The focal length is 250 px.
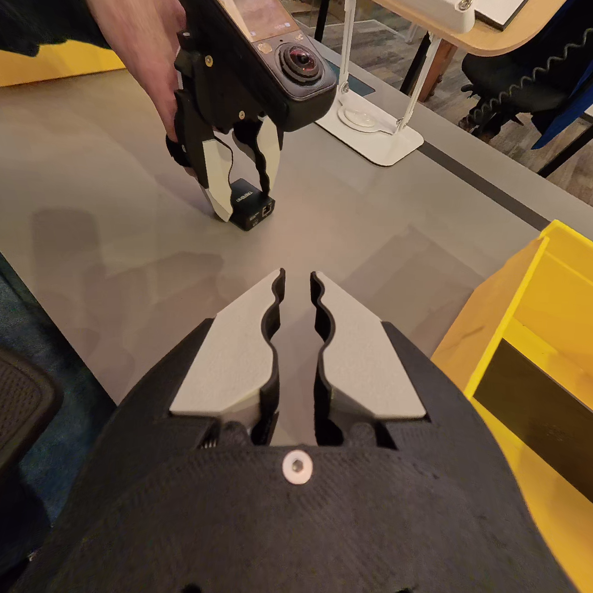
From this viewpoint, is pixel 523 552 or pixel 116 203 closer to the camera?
pixel 523 552

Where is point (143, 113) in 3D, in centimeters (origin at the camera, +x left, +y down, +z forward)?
(22.0, -26.3, 35.9)

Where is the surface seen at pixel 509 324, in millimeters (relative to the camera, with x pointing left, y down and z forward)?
(-251, 32, 292)

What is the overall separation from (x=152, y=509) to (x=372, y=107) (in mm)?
643

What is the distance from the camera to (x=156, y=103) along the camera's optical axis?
19.0 centimetres

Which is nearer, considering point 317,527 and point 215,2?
point 317,527

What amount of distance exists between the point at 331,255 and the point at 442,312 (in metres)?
0.143

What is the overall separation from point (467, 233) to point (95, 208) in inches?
18.77

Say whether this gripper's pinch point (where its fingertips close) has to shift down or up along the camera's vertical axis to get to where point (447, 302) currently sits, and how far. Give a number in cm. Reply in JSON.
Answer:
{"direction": "down", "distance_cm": 2.2}

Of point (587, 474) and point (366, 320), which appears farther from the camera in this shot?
point (587, 474)

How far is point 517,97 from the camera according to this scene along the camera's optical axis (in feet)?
3.884

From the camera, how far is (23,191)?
0.259 m

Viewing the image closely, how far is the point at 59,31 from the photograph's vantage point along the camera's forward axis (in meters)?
0.181

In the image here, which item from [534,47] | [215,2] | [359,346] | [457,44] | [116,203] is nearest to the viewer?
[359,346]

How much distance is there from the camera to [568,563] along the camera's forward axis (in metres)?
0.189

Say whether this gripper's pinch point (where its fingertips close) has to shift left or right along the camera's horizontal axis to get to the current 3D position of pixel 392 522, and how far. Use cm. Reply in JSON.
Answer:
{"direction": "right", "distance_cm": 1.6}

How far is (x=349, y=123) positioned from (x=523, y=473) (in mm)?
525

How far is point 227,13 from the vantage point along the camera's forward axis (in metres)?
0.128

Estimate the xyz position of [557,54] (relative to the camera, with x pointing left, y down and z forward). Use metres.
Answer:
(-1.087, -1.008, 1.036)

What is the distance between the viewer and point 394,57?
2.736 m

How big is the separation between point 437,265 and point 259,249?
0.750 ft

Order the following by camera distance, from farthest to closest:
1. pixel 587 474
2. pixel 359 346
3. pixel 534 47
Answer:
pixel 534 47, pixel 587 474, pixel 359 346

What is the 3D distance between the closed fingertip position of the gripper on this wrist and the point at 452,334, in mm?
188

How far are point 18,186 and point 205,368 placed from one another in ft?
1.148

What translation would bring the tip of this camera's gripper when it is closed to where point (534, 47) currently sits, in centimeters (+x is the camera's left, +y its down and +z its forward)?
(-104.1, -107.6, 93.8)

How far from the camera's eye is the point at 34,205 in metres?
0.254

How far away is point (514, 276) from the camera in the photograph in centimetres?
21.0
